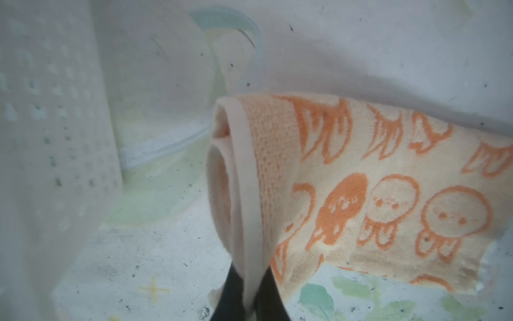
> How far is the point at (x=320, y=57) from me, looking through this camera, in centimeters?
Its depth is about 14.3 cm.
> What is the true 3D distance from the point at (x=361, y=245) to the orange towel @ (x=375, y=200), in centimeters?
About 3.9 cm.
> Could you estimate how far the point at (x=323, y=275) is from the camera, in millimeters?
The depth is 184 mm.
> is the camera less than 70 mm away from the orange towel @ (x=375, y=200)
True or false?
false
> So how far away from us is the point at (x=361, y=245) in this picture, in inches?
It's roughly 6.1 in from the lens.
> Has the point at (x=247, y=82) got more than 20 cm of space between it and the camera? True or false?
false
